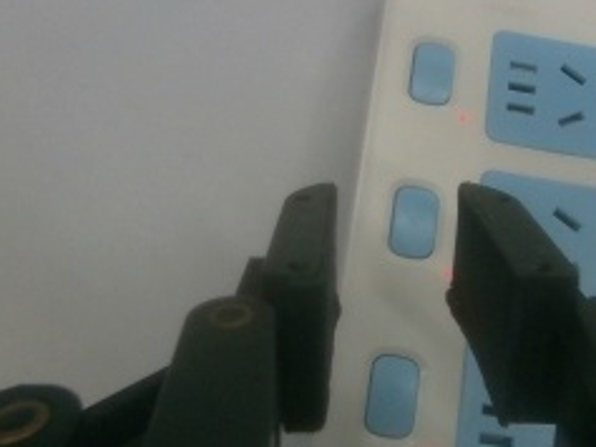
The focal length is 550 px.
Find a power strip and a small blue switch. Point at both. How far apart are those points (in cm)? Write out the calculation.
Power strip: pixel (496, 109), depth: about 15.0 cm
Small blue switch: pixel (396, 370), depth: about 13.1 cm
Difference across the image: about 7.2 cm
Depth difference = 15.0 - 13.1 = 1.9 cm
Straight-line distance = sqrt(difference across the image^2 + depth difference^2) = sqrt(7.2^2 + 1.9^2) = 7.4 cm
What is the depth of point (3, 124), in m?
0.169
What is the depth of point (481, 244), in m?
0.084
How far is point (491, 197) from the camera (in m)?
0.092
